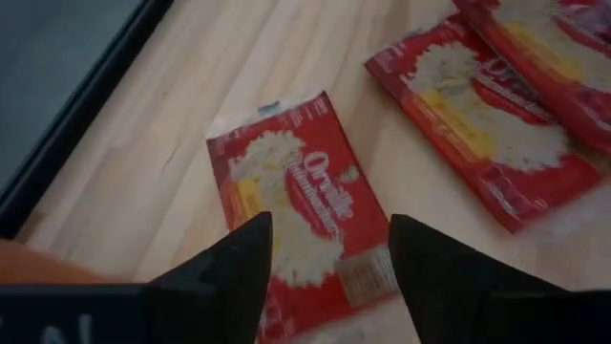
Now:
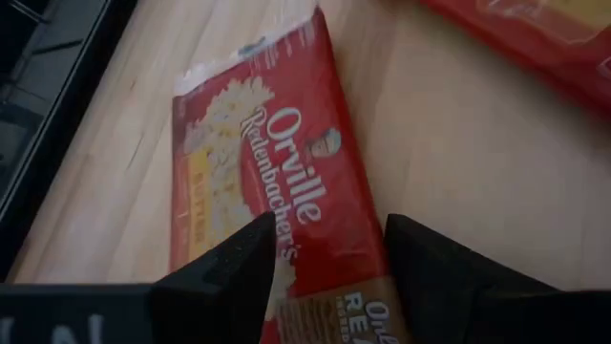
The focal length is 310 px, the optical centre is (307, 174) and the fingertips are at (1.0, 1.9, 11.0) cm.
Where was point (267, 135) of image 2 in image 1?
[305, 168]
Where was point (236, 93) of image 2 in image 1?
[271, 140]
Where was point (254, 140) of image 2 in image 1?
[295, 172]
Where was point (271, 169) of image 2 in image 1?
[312, 189]
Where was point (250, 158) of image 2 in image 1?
[294, 183]
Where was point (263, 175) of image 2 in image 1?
[306, 193]
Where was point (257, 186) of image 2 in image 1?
[303, 200]
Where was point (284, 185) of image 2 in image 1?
[324, 199]
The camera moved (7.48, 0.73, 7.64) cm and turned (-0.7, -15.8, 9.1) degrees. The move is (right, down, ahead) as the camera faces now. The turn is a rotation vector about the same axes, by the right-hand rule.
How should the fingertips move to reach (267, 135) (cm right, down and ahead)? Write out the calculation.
Match in image 1: (305, 168)
Lens distortion: small
Corrected for the turn = (305, 168) rotated by (0.7, 15.8, -9.1) degrees = (391, 157)
Parallax in x = 391 − 267 = 124 px
Pixels from centre = 391 − 307 = 84 px
Depth = (focal length × move right − pixels from centre × move ahead) / parallax = (310 × 7.48 − 84 × 7.64) / 124 = (2318.8 − 641.76) / 124 = 1677.04 / 124 = 13.5 cm
Right of the camera = (x − centre x) × depth / focal length = (267 − 307) × 13.5 / 310 = -1.7 cm
Down from the camera = (y − centre y) × depth / focal length = (135 − 174) × 13.5 / 310 = -1.7 cm
From the fingertips = (right, down, depth) − fingertips = (-1.7, -1.7, 13.5) − (1.0, 1.9, 11.0) = (-2.7, -3.6, 2.5) cm
Between the fingers? no
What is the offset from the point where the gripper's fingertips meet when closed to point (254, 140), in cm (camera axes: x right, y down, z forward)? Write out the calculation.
Match in image 1: (295, 172)
Lens distortion: small
Corrected for the turn = (295, 172) rotated by (0.7, 15.8, -9.1) degrees = (381, 163)
Parallax in x = 381 − 254 = 127 px
Pixels from centre = 381 − 307 = 74 px
Depth = (focal length × move right − pixels from centre × move ahead) / parallax = (310 × 7.48 − 74 × 7.64) / 127 = (2318.8 − 565.36) / 127 = 1753.44 / 127 = 13.8 cm
Right of the camera = (x − centre x) × depth / focal length = (254 − 307) × 13.8 / 310 = -2.4 cm
Down from the camera = (y − centre y) × depth / focal length = (140 − 174) × 13.8 / 310 = -1.5 cm
From the fingertips = (right, down, depth) − fingertips = (-2.4, -1.5, 13.8) − (1.0, 1.9, 11.0) = (-3.4, -3.4, 2.8) cm
Between the fingers? no
